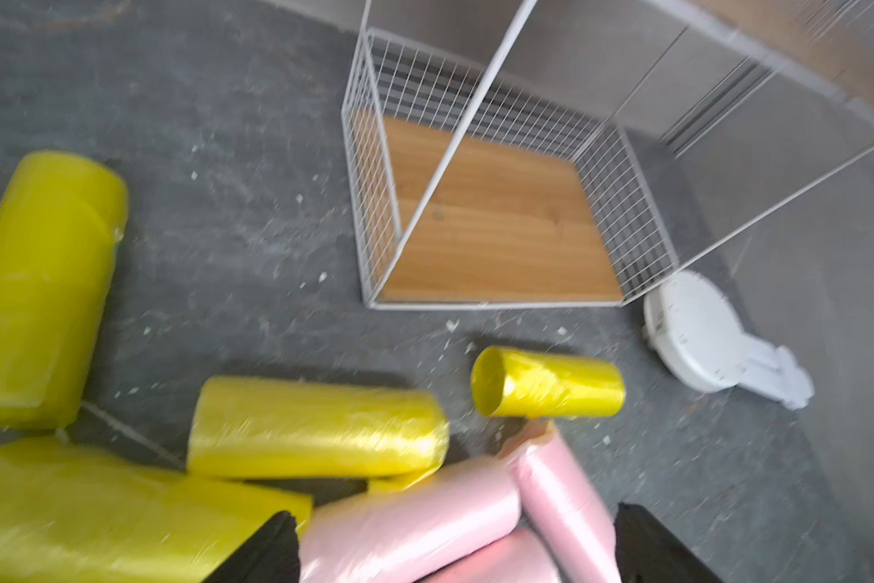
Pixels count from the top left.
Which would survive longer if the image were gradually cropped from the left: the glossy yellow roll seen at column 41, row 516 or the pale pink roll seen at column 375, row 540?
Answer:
the pale pink roll
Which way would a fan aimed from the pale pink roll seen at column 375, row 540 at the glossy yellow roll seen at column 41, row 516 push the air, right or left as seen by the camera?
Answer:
left
